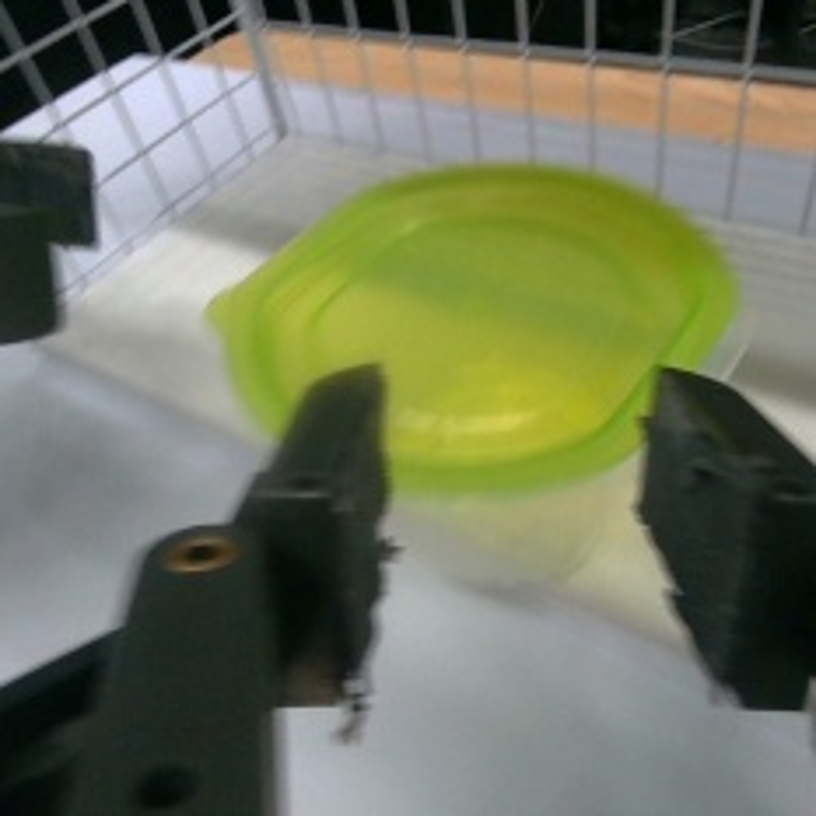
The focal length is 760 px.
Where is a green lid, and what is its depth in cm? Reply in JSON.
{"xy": [509, 281], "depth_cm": 17.8}
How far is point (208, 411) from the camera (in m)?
0.243
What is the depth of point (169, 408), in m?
0.252
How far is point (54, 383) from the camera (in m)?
0.289
